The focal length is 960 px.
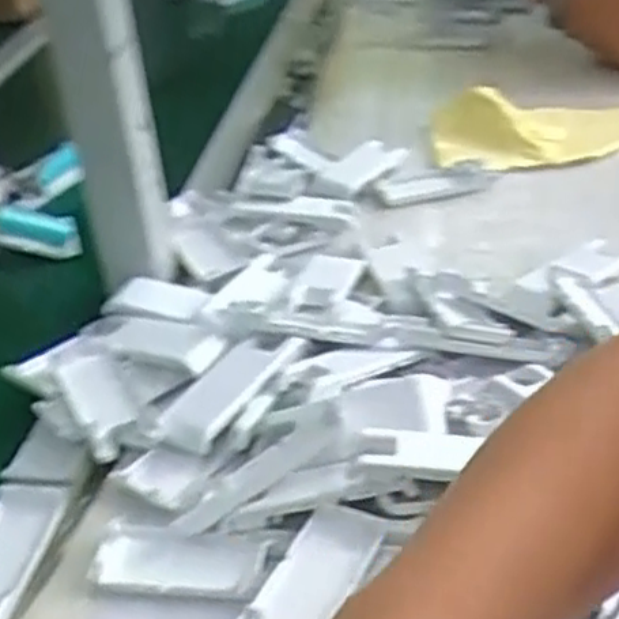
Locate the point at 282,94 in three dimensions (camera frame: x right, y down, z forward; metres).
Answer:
(-0.028, -0.226, 1.030)

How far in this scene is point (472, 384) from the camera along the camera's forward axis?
0.58 metres

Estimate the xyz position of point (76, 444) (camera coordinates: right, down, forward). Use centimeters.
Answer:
(-13.4, 7.8, 55.8)

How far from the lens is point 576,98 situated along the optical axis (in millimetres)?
949

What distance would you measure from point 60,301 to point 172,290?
164 mm

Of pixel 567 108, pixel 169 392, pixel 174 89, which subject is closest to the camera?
pixel 169 392

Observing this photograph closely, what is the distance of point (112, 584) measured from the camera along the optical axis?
0.48 m

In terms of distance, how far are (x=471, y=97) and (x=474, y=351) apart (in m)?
0.38

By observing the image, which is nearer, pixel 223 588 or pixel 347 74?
pixel 223 588

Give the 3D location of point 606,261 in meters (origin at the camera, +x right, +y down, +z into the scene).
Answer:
(0.210, -0.034, 0.679)

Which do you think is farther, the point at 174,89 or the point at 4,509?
the point at 174,89

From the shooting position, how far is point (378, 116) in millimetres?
1087

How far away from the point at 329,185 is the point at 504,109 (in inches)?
7.71

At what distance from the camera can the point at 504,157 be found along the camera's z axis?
0.86 metres

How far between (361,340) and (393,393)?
82 millimetres

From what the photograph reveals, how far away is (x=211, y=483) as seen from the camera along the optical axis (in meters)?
0.52

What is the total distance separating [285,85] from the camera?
1.04m

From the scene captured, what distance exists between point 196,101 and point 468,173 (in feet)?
2.31

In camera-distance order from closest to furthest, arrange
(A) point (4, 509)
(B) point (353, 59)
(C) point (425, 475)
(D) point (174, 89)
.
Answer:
(C) point (425, 475), (A) point (4, 509), (B) point (353, 59), (D) point (174, 89)

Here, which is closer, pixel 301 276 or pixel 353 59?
pixel 301 276

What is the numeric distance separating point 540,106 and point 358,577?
0.60 m

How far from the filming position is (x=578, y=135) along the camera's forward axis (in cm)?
87.6

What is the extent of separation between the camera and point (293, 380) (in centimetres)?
57.3
